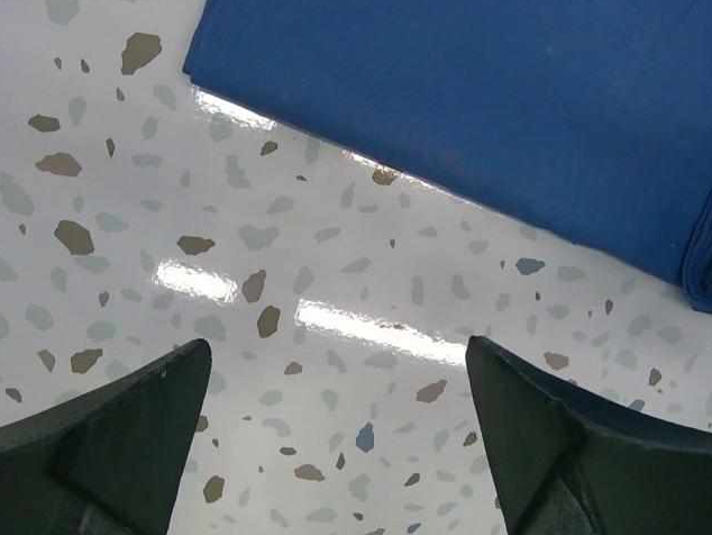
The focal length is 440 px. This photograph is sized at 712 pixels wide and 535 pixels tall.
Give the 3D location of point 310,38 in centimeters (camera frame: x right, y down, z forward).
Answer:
(-2.3, -11.7, 22.4)

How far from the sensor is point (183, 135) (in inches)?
9.10

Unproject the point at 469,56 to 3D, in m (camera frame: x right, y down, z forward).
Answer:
(0.063, -0.116, 0.239)

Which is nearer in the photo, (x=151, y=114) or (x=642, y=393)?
(x=151, y=114)

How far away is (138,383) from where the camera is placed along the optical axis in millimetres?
102

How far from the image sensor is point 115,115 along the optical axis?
0.737ft

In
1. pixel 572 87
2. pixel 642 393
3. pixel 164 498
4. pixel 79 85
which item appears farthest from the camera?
pixel 642 393

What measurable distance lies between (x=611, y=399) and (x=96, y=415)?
0.332 meters

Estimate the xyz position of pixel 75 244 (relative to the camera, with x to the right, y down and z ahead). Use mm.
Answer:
(-151, -12, 236)

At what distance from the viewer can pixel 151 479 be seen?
0.104m

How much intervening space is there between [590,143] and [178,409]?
0.856ft

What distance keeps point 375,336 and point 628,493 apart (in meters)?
0.214

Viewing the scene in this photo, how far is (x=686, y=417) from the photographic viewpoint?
323 millimetres

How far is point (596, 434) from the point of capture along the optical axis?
69mm

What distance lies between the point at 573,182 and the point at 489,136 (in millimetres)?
62

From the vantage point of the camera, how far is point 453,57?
23.9 cm

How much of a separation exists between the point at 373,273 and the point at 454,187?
0.069 metres

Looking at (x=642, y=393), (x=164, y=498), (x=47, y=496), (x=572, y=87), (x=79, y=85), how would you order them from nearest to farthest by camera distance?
1. (x=47, y=496)
2. (x=164, y=498)
3. (x=79, y=85)
4. (x=572, y=87)
5. (x=642, y=393)

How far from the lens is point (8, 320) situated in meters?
0.240

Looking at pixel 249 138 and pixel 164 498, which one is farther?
pixel 249 138

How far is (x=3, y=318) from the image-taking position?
239mm

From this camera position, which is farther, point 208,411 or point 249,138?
point 208,411

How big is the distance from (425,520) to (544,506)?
25.9 cm
